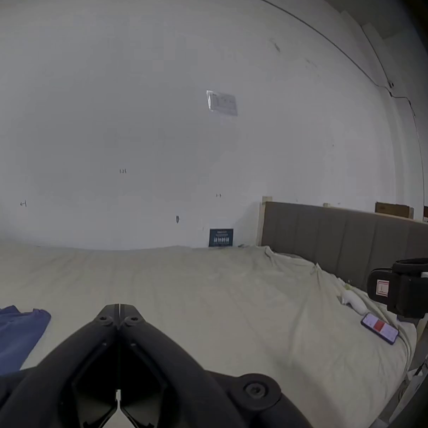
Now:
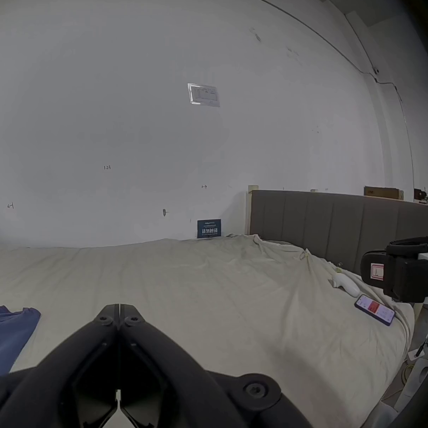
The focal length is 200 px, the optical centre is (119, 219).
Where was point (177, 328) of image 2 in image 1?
[187, 338]
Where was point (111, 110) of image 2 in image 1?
[129, 114]
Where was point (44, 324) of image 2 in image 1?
[53, 326]
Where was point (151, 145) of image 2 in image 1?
[167, 151]
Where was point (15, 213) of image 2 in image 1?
[27, 212]
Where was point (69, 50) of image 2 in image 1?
[88, 51]
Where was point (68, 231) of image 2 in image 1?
[80, 232]
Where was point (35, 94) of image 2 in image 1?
[53, 94]
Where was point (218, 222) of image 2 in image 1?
[231, 231]
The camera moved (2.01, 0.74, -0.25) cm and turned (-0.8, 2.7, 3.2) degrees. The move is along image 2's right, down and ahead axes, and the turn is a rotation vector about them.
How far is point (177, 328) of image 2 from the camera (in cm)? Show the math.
Match in image 1: (187, 338)
Lens distortion: too large to triangulate
Depth ≈ 40.6 cm
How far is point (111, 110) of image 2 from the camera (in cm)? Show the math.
Match in image 1: (129, 114)
Lens distortion: too large to triangulate
Depth ≈ 111.3 cm
